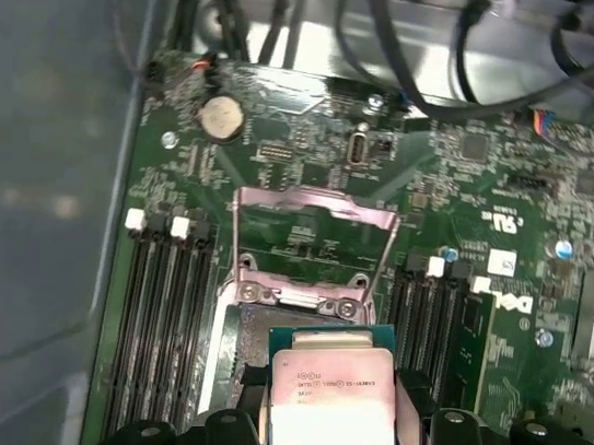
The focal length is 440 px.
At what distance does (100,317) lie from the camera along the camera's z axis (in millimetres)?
208

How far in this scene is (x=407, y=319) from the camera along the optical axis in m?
0.206

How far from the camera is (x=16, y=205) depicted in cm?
13.7

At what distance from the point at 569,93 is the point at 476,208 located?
0.273 feet

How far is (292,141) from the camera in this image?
0.211 m

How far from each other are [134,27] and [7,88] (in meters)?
0.086

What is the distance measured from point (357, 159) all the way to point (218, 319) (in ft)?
0.328

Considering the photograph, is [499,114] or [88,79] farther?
[499,114]

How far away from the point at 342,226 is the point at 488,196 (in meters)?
0.073

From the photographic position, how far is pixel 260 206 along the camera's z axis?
207mm

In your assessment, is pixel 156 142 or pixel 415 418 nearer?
pixel 415 418

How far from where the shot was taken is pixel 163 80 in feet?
0.692

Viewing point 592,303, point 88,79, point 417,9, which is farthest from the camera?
point 417,9

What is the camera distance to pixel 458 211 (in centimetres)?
20.9

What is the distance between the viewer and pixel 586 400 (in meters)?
0.206

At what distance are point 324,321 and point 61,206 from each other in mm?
121

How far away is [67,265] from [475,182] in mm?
186

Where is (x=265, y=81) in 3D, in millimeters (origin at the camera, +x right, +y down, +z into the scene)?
(-15, -69, 211)

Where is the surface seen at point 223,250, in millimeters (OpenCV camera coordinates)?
(-35, 14, 210)

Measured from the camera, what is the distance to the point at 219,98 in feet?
0.673

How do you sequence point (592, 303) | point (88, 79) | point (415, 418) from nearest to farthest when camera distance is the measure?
1. point (415, 418)
2. point (88, 79)
3. point (592, 303)

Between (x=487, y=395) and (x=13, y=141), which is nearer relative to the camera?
(x=13, y=141)

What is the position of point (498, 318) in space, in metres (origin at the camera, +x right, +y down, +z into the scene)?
(0.098, 0.047, 0.208)
